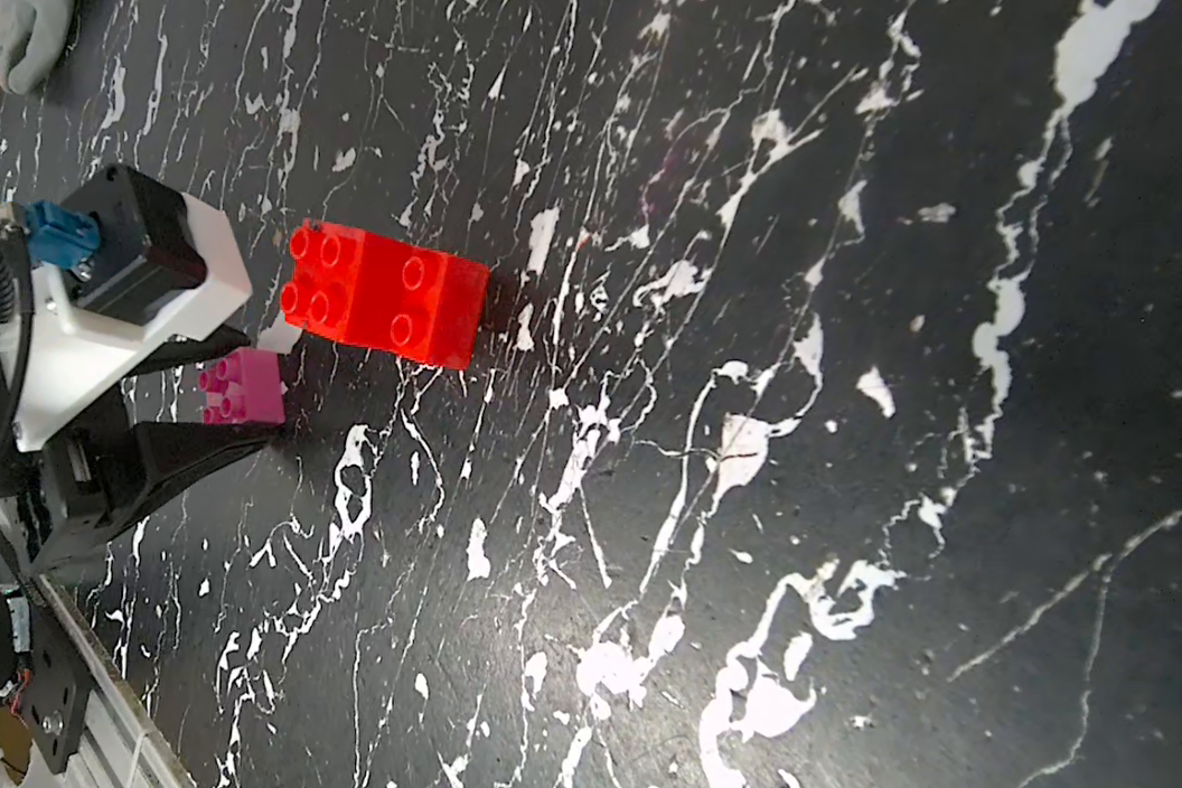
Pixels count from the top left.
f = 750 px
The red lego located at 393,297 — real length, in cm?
Roughly 5.9 cm at its longest.
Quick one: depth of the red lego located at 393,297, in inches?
9.0 in from the camera.
